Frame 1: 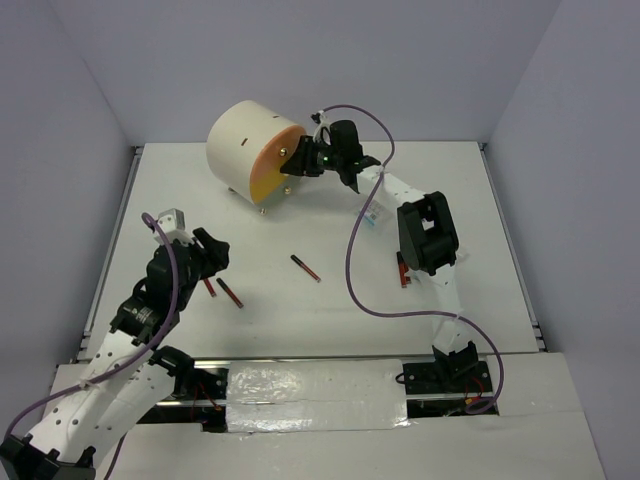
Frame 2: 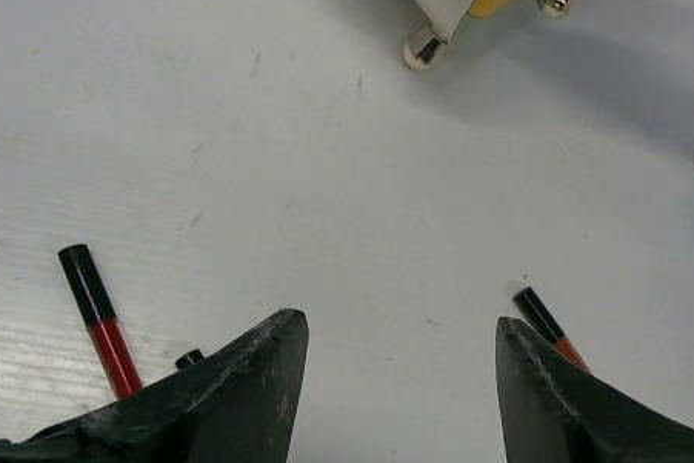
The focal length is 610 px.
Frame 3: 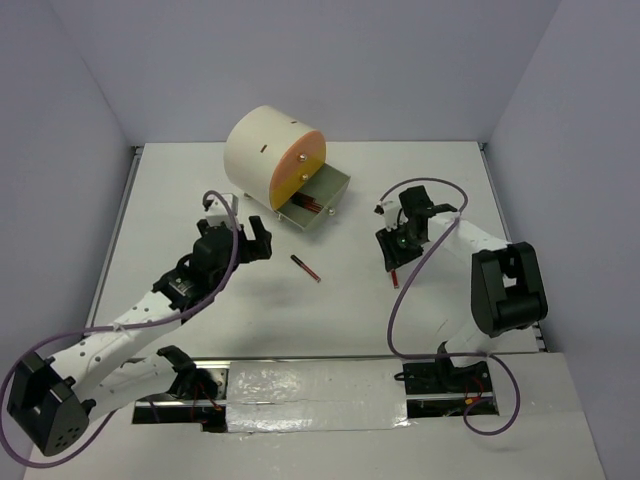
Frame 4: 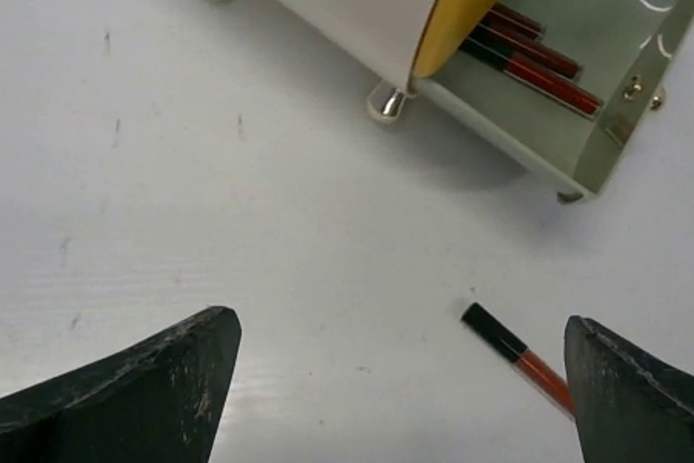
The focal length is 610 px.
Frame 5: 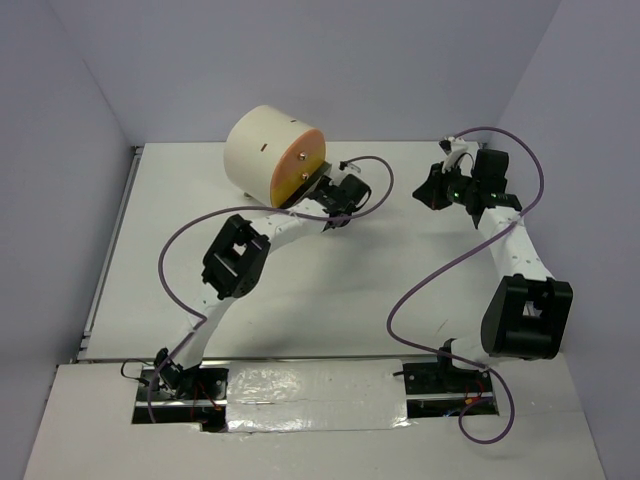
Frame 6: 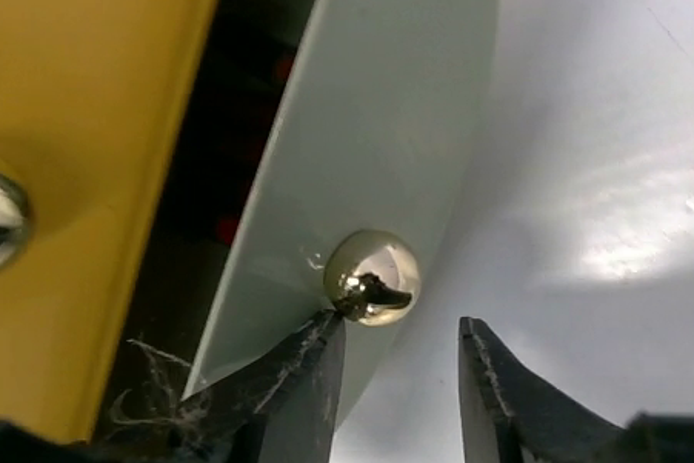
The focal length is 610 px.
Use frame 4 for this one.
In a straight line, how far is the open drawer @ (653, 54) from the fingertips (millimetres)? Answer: 285
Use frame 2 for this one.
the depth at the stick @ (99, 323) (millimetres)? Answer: 274
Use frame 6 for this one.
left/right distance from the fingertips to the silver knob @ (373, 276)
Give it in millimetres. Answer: left by 4
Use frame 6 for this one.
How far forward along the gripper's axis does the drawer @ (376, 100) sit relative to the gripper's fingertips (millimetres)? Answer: 17
